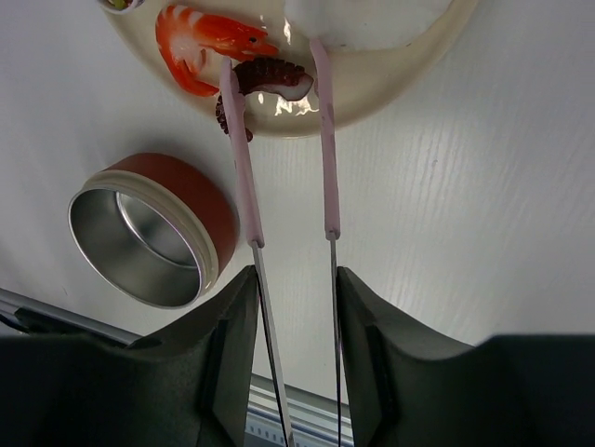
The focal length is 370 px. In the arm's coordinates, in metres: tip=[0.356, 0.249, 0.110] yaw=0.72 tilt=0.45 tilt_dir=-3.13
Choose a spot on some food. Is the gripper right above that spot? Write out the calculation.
Food: pixel (187, 32)
Where the gripper would land: (353, 174)
Offset right in the image ~ -0.088 m
Offset up in the image ~ 0.080 m
Image right, in the arm's axes = (cos(yaw), sin(yaw)) = (cos(0.72), sin(0.72)) = (0.752, 0.659)
Image up, in the arm's axes = (-sin(yaw), cos(yaw)) = (-0.659, 0.752)
Move = offset right * image right + offset up * image up = -0.088 * (0.752, 0.659) + 0.080 * (-0.659, 0.752) = (-0.119, 0.002) m
New position = tip + move = (0.356, 0.249) + (-0.119, 0.002) = (0.237, 0.251) m
Length of the move = sqrt((-0.119)**2 + 0.002**2) = 0.119 m
Lined up (within 0.02 m)? 0.119 >= 0.02, so no
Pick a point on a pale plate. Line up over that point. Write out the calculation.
Pale plate: pixel (368, 78)
Where the gripper would land: (353, 174)
Offset right in the image ~ 0.006 m
Offset up in the image ~ 0.059 m
Image right, in the arm's axes = (cos(yaw), sin(yaw)) = (cos(0.72), sin(0.72)) = (0.752, 0.659)
Image up, in the arm's axes = (-sin(yaw), cos(yaw)) = (-0.659, 0.752)
Move = offset right * image right + offset up * image up = 0.006 * (0.752, 0.659) + 0.059 * (-0.659, 0.752) = (-0.034, 0.048) m
New position = tip + move = (0.356, 0.249) + (-0.034, 0.048) = (0.322, 0.297) m
Length of the move = sqrt((-0.034)**2 + 0.048**2) = 0.059 m
Lined up before the move (within 0.02 m)? 0.059 >= 0.02, so no
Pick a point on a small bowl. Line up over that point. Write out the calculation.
Small bowl: pixel (153, 225)
Where the gripper would land: (353, 174)
Offset right in the image ~ -0.166 m
Offset up in the image ~ -0.069 m
Image right, in the arm's axes = (cos(yaw), sin(yaw)) = (cos(0.72), sin(0.72)) = (0.752, 0.659)
Image up, in the arm's axes = (-sin(yaw), cos(yaw)) = (-0.659, 0.752)
Move = offset right * image right + offset up * image up = -0.166 * (0.752, 0.659) + (-0.069) * (-0.659, 0.752) = (-0.079, -0.161) m
New position = tip + move = (0.356, 0.249) + (-0.079, -0.161) = (0.277, 0.088) m
Length of the move = sqrt((-0.079)**2 + (-0.161)**2) = 0.179 m
Lined up before the move (within 0.02 m)? 0.179 >= 0.02, so no
